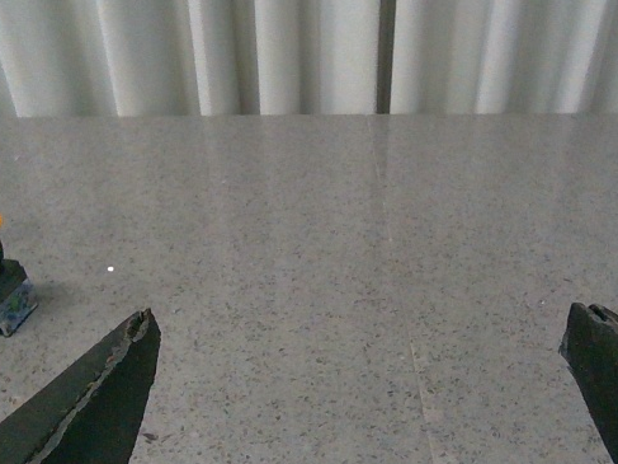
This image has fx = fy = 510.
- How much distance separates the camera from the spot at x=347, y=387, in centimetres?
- Around 29.4 centimetres.
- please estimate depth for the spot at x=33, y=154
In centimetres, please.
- Around 57.7 centimetres.
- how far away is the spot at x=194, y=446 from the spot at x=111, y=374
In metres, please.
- Around 0.205 metres.
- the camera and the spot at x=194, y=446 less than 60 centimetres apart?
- Yes.
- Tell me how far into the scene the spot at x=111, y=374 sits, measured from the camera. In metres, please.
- Around 0.080 metres.
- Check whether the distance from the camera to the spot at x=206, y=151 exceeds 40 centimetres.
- Yes.
